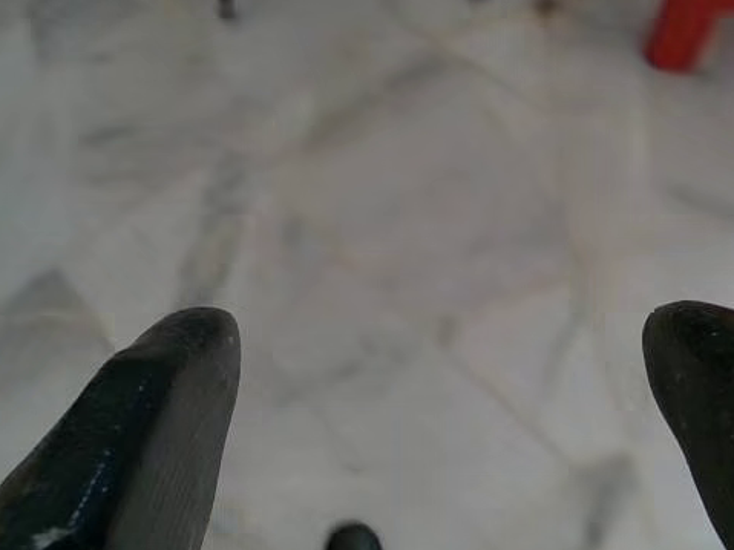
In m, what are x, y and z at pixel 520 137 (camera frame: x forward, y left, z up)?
(0.863, -0.209, 0.190)

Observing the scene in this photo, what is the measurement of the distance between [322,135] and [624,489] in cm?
61.0

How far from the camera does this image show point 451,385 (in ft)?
2.402

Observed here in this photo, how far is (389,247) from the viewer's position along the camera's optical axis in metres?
0.846

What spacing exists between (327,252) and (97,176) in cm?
44.7

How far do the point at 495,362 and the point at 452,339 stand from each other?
0.200 ft

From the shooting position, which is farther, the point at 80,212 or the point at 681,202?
the point at 80,212

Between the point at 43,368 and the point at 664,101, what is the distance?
983mm

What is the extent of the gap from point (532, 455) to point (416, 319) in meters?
0.218

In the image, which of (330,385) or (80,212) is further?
(80,212)

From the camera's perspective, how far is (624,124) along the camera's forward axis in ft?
2.808

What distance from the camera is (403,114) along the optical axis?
904mm

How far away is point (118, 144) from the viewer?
104.0 cm

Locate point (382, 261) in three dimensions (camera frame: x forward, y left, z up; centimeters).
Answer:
(84.1, -1.9, 1.8)

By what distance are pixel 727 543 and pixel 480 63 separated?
0.891 meters

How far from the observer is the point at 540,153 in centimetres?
85.3

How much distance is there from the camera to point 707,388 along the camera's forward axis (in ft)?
0.276

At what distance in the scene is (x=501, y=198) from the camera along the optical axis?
0.841m

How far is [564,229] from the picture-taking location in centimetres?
81.1

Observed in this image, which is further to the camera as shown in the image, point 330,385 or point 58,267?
point 58,267

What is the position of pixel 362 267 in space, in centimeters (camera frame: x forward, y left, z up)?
(84.4, 0.8, 1.0)
